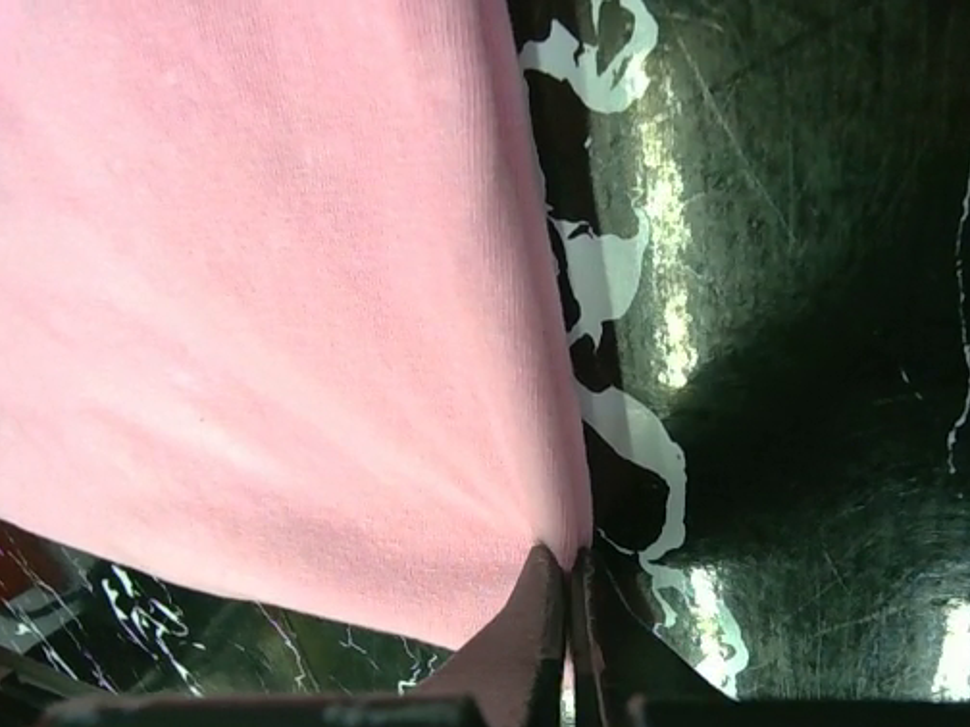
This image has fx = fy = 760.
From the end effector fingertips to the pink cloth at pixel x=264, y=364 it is 3 in.
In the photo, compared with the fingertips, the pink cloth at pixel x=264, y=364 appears higher.
